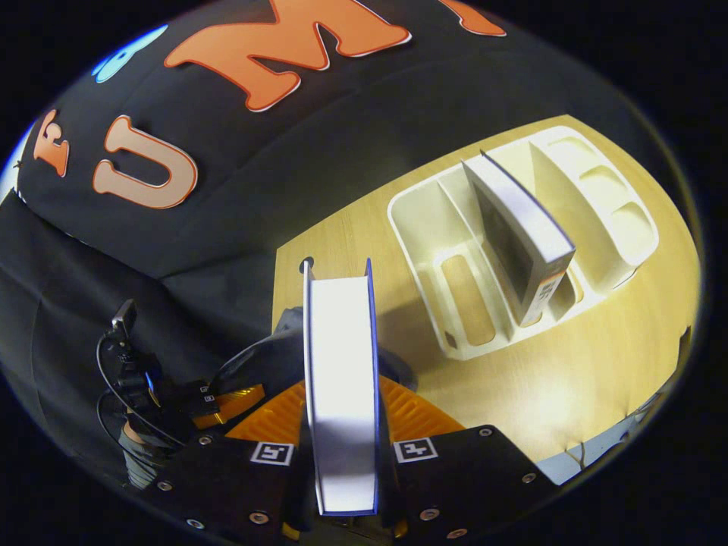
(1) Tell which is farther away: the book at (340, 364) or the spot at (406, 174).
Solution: the spot at (406, 174)
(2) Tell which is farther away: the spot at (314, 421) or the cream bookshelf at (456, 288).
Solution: the cream bookshelf at (456, 288)
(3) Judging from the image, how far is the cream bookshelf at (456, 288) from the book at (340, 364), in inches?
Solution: around 13.0 in
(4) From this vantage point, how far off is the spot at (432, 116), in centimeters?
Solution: around 41.7 cm
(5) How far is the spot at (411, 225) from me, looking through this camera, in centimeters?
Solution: around 35.0 cm
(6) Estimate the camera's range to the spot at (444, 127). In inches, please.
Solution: around 17.8 in
